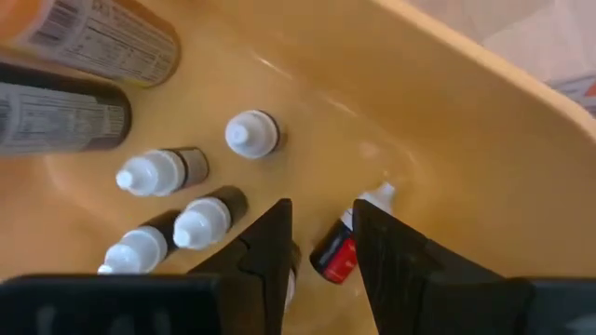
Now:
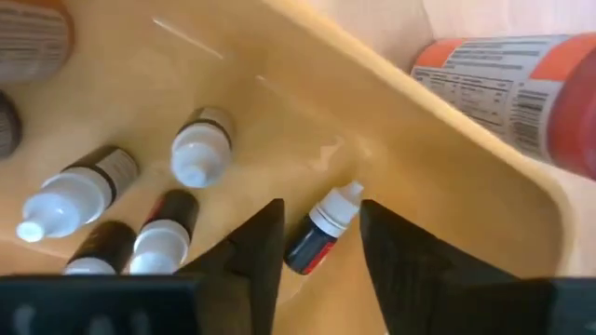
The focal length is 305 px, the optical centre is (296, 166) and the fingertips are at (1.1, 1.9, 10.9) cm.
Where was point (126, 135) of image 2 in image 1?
[204, 137]
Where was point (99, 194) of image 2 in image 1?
[175, 173]
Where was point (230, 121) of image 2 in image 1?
[284, 130]
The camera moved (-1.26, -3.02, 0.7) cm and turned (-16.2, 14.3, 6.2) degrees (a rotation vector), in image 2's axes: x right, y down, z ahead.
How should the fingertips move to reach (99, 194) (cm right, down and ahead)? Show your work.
Same point in image 1: (175, 173)
Lens distortion: small
Corrected for the turn = (175, 173) rotated by (16.2, -14.3, -6.2) degrees = (66, 99)
Shift in y = 99 − 194 = -95 px
Pixels from centre = 99 − 166 = -67 px
Depth = (focal length × move down − pixels from centre × move ahead) / shift = (305 × (-3.02) − (-67) × 0.7) / (-95) = (-921.1 − (-46.9)) / (-95) = -874.2 / (-95) = 9.2 cm
Right of the camera = (x − centre x) × depth / focal length = (99 − 296) × 9.2 / 305 = -5.9 cm
Down from the camera = (y − centre y) × depth / focal length = (194 − 166) × 9.2 / 305 = 0.8 cm
From the fingertips = (right, down, depth) − fingertips = (-5.9, 0.8, 9.2) − (1.1, 1.9, 10.9) = (-7.0, -1.1, -1.7) cm
Between the fingers? no
